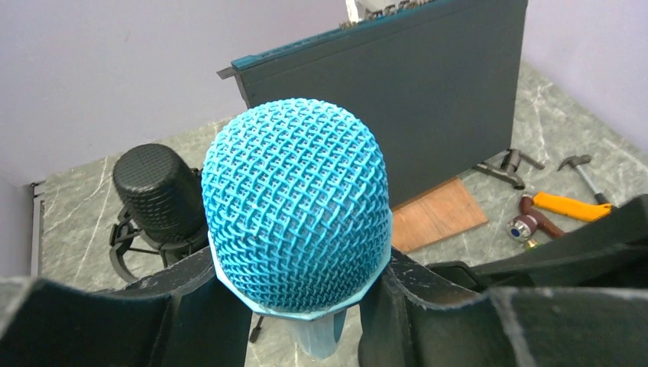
Tell me how far into the scene the point at 391,101 sits, measured from the camera. No need to be exact. Answer: About 460 millimeters.
Tell me how far into the scene the point at 613,95 sits, measured from the camera. No need to be exact. Answer: About 704 millimeters.
Tell me how far into the scene the point at 274,114 sits, measured from the camera. No need to be exact. Answer: About 86 millimeters.
